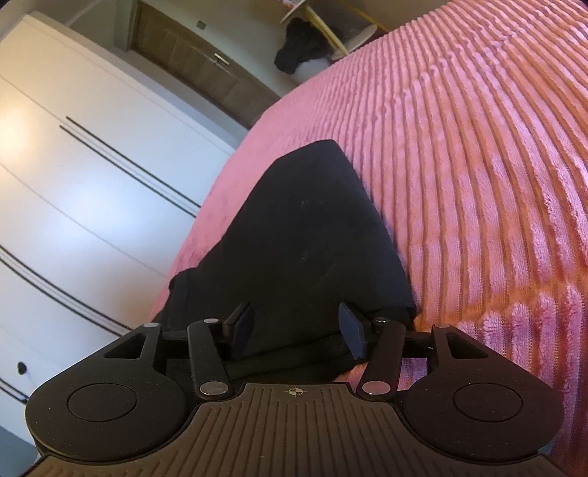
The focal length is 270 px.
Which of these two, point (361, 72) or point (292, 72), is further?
point (292, 72)

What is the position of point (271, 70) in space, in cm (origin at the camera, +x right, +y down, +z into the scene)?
(-25.5, -172.2, 232.2)

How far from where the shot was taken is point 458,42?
22.1cm

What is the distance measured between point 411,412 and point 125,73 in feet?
6.267

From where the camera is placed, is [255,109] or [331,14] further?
[255,109]

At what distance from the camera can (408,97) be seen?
248 mm

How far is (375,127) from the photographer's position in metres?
0.265

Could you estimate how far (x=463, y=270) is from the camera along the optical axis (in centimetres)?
12.7

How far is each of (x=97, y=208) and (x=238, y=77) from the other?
2193mm

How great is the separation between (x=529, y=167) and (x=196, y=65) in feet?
11.331

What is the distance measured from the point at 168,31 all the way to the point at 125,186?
2.206 meters

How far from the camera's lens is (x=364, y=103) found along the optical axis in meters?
0.317

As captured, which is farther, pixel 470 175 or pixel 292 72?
pixel 292 72

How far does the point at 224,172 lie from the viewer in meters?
0.751

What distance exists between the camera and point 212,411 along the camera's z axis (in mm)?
49

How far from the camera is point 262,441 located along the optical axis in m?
0.042

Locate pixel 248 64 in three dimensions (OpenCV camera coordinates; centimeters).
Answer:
(-50.1, -185.2, 235.6)
